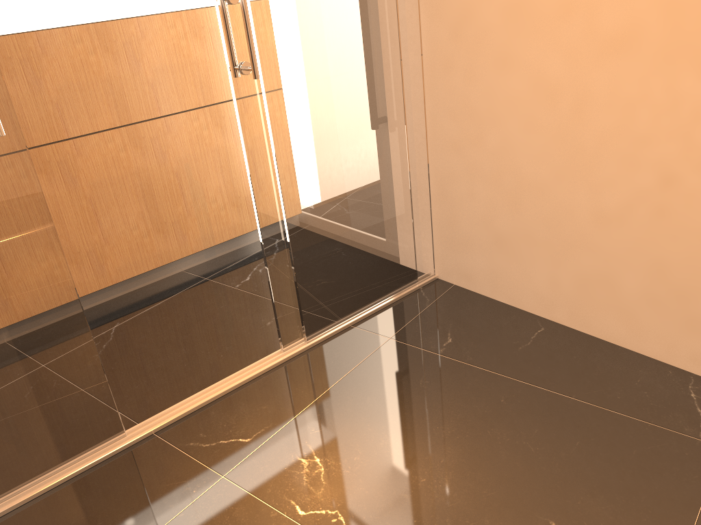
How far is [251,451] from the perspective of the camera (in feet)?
7.25

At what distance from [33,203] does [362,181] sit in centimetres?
135

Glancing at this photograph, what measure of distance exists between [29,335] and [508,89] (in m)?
2.02

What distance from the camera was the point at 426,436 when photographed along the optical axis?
2.18 metres

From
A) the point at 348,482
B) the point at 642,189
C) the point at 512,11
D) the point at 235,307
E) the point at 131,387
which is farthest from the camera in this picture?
the point at 235,307

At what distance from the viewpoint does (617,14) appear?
6.78 feet

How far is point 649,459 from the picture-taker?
197 cm

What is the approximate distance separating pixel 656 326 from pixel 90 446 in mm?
2207

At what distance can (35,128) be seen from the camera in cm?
295

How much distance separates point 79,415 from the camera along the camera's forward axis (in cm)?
219

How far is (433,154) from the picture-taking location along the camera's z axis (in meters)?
2.96

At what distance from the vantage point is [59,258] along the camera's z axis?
2.00 m

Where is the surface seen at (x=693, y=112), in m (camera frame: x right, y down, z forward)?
(1.13, -0.49, 2.00)

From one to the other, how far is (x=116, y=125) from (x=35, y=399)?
5.38 feet

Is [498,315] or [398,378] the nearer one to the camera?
[398,378]

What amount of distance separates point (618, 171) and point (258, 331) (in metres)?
1.75

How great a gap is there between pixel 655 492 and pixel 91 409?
1.92 m

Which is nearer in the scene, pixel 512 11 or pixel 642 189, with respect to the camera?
pixel 642 189

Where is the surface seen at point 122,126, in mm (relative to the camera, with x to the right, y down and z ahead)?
(-1206, -724, 3218)

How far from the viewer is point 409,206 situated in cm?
299

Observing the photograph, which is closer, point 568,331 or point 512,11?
point 512,11

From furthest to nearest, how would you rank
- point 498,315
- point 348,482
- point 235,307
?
point 235,307 → point 498,315 → point 348,482

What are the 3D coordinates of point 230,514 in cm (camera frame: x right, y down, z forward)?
(-39, 81, 195)
